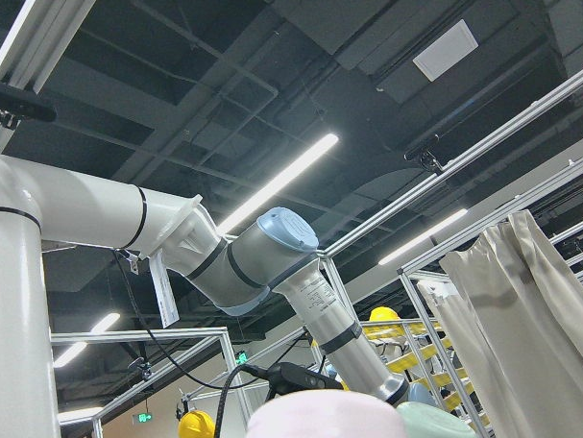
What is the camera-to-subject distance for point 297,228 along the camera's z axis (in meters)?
0.902

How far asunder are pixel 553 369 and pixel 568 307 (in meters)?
0.240

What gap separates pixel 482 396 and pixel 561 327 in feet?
1.993

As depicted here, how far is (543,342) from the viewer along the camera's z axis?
1690 mm

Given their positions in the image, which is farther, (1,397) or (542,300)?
(542,300)

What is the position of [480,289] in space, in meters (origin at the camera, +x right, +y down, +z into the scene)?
(0.807, 0.301, 1.895)

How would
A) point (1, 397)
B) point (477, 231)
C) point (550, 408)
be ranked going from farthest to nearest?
point (477, 231) > point (550, 408) > point (1, 397)

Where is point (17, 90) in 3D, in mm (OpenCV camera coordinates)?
(-335, -157, 542)

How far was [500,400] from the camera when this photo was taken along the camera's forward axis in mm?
2060

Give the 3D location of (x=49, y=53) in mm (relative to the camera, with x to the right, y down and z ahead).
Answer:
(-336, -230, 615)

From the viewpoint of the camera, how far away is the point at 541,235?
5.775ft

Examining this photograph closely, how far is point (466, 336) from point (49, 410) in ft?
6.732

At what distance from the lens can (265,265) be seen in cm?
85.8

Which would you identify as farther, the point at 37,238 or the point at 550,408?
the point at 550,408

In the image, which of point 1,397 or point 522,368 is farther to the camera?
point 522,368

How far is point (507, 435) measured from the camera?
6.513 feet

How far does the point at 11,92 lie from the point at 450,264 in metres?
1.825

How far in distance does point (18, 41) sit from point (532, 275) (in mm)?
1788

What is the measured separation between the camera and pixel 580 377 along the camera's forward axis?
153.8cm

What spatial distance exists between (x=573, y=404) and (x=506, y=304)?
416mm

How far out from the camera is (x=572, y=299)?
1639 mm

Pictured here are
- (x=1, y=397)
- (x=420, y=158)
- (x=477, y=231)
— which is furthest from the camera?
(x=477, y=231)

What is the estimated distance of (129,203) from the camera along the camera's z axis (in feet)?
2.525
